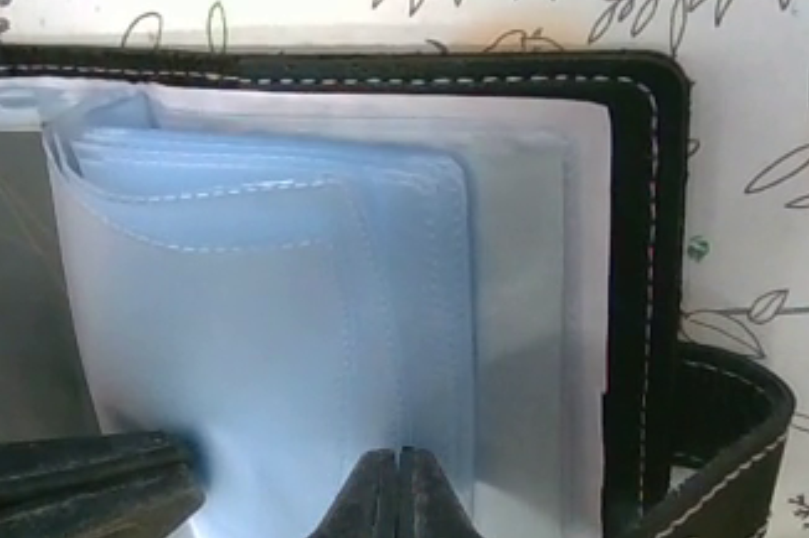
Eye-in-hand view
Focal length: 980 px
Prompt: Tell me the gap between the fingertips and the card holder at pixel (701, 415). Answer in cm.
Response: 4.5 cm

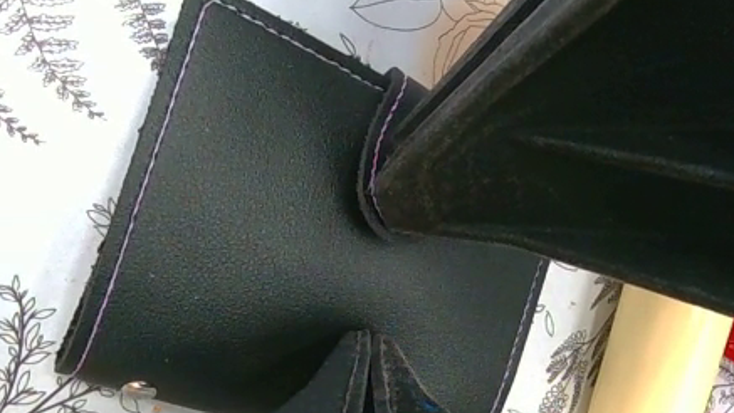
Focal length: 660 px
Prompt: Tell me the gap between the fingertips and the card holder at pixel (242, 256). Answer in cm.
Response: 3.6 cm

